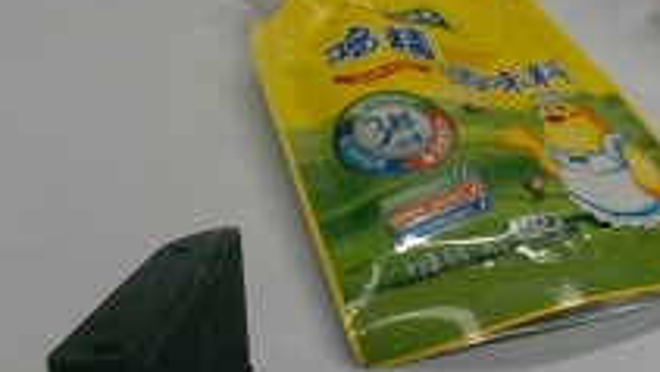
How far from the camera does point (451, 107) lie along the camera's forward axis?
243mm

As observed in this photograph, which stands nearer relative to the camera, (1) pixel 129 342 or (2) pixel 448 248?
(1) pixel 129 342

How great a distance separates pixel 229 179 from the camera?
24.2 cm

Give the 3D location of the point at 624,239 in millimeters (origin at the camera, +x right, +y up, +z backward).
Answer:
(94, -17, -207)

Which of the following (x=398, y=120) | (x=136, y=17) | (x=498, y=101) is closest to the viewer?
(x=398, y=120)

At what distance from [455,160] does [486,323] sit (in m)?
0.058

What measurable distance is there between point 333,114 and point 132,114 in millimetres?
78

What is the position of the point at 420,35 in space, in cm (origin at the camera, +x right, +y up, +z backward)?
(3.8, 6.2, -28.2)

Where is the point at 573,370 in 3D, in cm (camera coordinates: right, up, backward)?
(7.2, -5.4, -19.1)

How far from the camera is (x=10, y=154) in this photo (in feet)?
0.801

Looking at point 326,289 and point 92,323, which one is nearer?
point 92,323

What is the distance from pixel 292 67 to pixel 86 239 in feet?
0.327

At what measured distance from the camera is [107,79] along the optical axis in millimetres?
279

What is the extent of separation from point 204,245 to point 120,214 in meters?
0.141

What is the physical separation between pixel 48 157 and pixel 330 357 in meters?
0.123

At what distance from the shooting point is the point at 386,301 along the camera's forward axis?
0.193 metres

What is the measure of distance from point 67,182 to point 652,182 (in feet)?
0.654

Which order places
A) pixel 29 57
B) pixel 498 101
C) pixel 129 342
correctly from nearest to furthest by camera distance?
pixel 129 342 < pixel 498 101 < pixel 29 57

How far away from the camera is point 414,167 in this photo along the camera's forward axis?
0.220 m

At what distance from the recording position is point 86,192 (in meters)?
0.233

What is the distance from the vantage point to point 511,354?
0.193 meters

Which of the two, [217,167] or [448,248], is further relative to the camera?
[217,167]

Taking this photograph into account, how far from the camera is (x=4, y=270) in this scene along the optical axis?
8.15 inches
